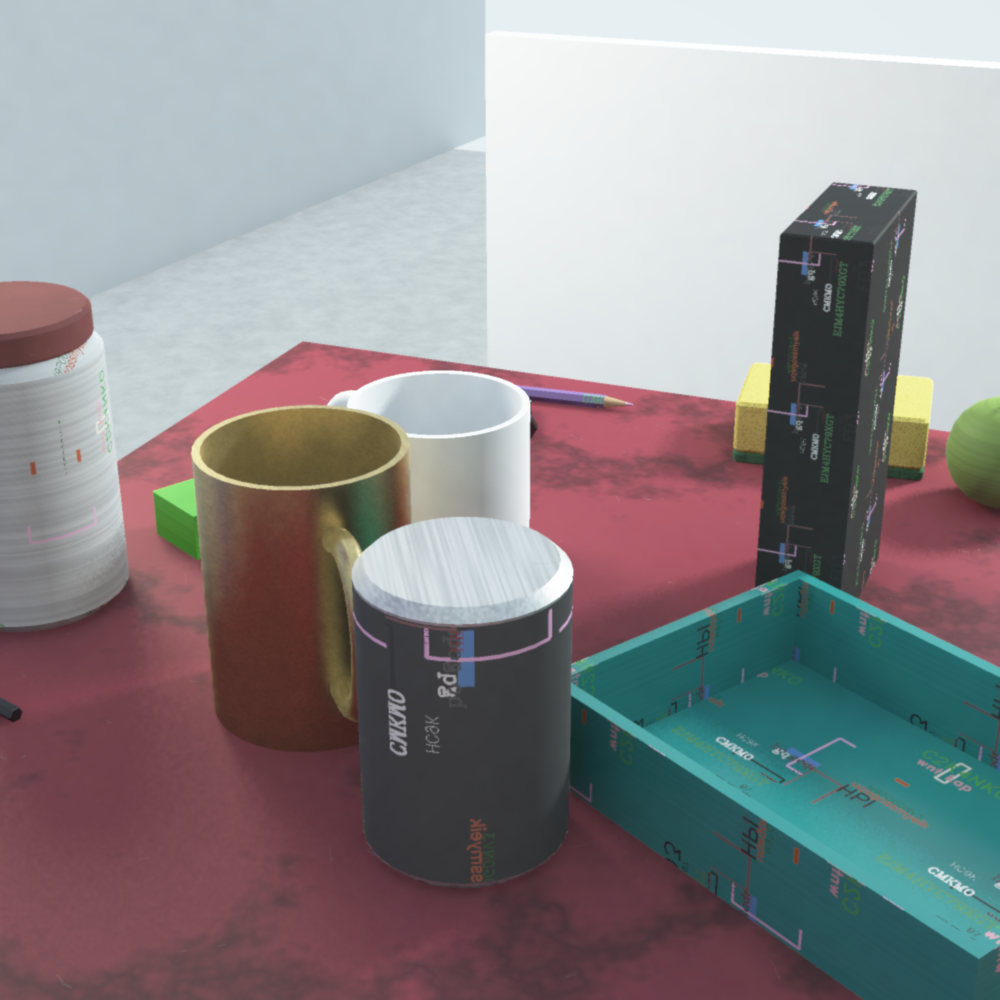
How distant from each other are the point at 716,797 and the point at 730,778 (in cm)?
7.3

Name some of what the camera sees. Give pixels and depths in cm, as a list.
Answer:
- can (464, 698): 52.4 cm
- box (834, 384): 66.4 cm

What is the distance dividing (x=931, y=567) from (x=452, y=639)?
0.343 metres

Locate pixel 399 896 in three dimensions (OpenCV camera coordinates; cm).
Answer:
(-3.4, 13.5, 55.7)

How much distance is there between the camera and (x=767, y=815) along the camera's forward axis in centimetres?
52.9

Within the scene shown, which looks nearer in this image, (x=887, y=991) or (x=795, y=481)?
(x=887, y=991)

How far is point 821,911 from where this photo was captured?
516 mm

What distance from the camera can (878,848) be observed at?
576 millimetres

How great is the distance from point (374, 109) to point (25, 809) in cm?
482.4

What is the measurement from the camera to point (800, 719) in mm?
652

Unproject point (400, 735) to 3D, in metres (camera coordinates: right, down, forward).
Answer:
(-0.033, 0.078, 0.538)

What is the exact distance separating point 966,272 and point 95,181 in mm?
3285

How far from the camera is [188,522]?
78.2 cm

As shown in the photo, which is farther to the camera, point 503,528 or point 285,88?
point 285,88

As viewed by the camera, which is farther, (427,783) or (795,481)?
(795,481)

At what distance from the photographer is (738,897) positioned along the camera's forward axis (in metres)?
0.548

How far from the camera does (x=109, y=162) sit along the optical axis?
417.6cm

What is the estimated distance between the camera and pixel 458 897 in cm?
55.7
